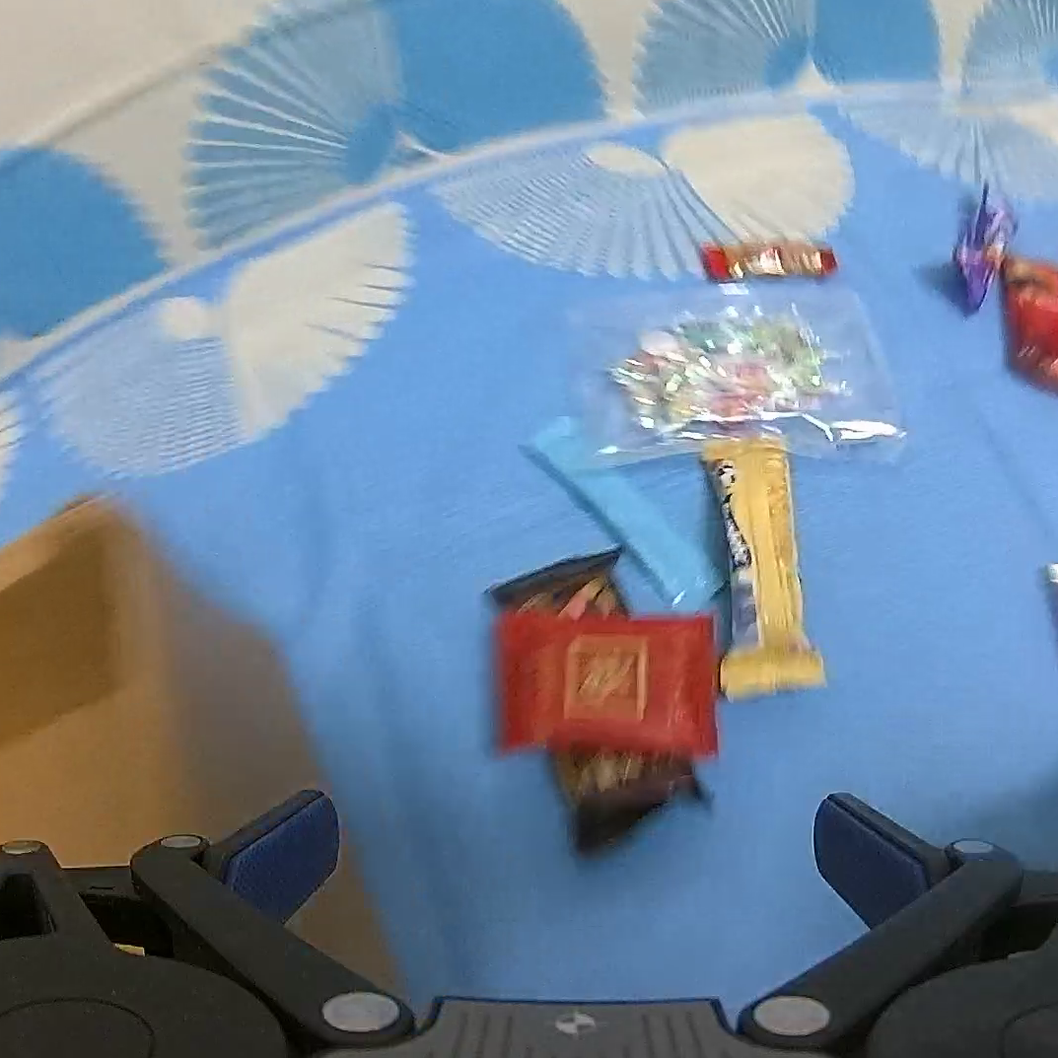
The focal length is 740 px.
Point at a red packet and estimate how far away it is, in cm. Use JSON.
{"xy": [592, 679], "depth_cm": 26.5}
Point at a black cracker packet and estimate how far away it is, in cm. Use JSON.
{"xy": [608, 787], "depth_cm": 25.9}
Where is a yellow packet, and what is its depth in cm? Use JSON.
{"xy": [773, 658], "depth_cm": 27.0}
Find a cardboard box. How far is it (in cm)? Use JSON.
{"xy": [66, 698], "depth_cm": 26.2}
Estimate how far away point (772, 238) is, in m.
0.37
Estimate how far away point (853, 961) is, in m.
0.07
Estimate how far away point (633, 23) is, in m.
0.36
